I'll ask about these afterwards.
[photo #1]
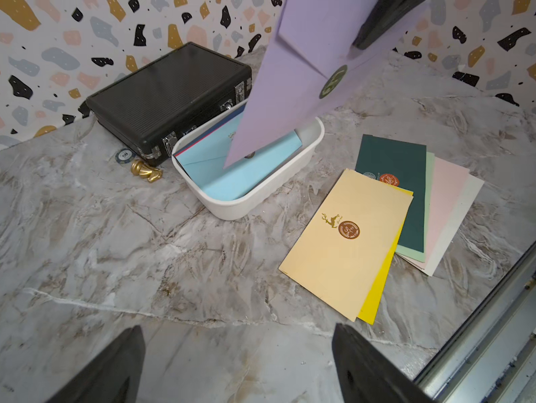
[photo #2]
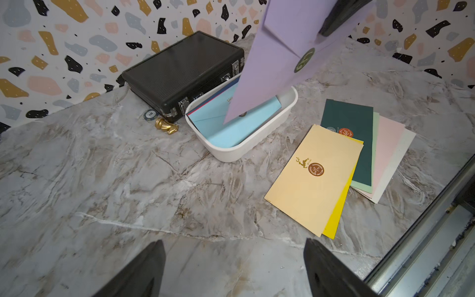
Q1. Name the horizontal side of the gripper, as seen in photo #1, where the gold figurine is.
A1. left

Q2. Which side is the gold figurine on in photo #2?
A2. left

